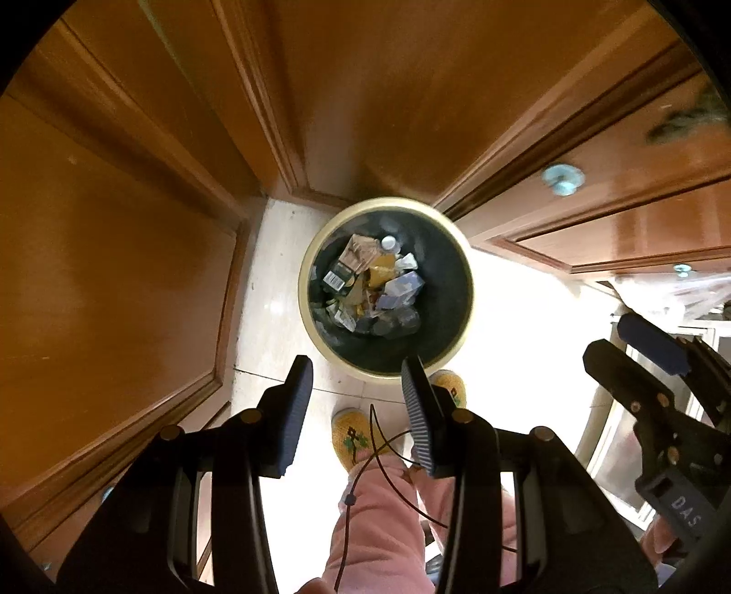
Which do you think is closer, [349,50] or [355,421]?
[349,50]

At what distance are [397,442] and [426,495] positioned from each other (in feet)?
0.65

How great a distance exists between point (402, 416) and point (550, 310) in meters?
0.49

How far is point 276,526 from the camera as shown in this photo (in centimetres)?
57.7

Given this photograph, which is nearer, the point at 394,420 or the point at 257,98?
the point at 257,98

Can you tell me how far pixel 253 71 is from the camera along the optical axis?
0.15 m

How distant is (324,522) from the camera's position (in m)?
0.59

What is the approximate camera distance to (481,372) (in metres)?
0.63

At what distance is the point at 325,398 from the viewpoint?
0.60 metres

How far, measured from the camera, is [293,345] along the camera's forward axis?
2.005 feet

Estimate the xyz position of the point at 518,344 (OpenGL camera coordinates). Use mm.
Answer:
(403, -137, -639)

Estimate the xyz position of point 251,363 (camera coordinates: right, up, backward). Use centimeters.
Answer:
(-25.4, -16.6, -60.1)

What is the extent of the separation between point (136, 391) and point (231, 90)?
31.5 cm

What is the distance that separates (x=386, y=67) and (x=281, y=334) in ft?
1.84

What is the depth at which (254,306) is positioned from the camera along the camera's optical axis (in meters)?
0.60

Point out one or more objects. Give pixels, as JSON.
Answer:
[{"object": "round cream-rimmed trash bin", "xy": [315, 256]}]

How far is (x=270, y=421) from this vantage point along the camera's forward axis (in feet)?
0.25

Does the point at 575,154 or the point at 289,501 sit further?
the point at 289,501
